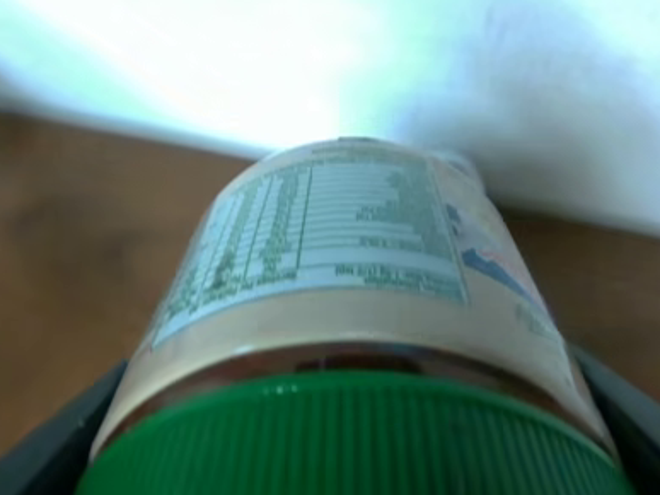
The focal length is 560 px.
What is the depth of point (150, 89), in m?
0.423
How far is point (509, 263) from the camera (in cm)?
8.5
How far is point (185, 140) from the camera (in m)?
0.456
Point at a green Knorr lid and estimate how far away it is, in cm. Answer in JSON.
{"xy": [318, 439], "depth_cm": 5.1}
